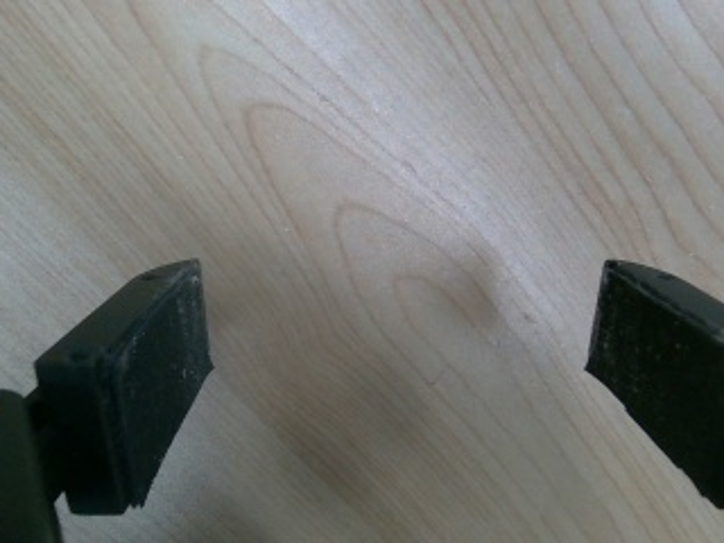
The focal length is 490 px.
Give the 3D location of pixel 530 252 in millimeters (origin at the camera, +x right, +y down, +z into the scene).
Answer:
(51, -6, 147)

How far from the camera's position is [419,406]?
0.147 meters

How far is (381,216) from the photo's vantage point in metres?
0.141

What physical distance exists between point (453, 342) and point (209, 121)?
0.307 ft

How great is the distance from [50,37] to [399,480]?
156mm

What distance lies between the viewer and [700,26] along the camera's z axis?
0.146 m

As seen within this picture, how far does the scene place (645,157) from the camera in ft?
0.487

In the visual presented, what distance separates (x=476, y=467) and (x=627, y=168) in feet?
0.338

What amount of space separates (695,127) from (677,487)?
0.381 ft

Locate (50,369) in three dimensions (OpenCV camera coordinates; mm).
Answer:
(-39, 12, 62)

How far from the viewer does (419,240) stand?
0.469ft

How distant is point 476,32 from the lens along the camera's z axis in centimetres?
13.9

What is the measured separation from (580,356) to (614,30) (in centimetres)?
9.9

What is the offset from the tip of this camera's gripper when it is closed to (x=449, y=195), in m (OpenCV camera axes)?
(0.014, -0.029, 0.031)

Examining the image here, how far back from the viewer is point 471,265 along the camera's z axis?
5.72 inches

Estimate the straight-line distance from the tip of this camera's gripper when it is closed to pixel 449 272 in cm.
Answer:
3.6

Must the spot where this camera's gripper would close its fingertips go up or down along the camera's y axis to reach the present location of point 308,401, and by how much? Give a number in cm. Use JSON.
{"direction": "down", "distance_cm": 3.1}

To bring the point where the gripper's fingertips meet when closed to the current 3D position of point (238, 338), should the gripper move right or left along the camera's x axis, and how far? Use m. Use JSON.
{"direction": "left", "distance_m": 0.046}

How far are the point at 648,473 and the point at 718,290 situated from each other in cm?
6.3

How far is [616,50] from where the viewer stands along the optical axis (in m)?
0.144

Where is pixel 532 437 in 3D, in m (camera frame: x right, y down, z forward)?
(0.053, 0.052, 0.152)

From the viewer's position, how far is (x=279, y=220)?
0.454ft
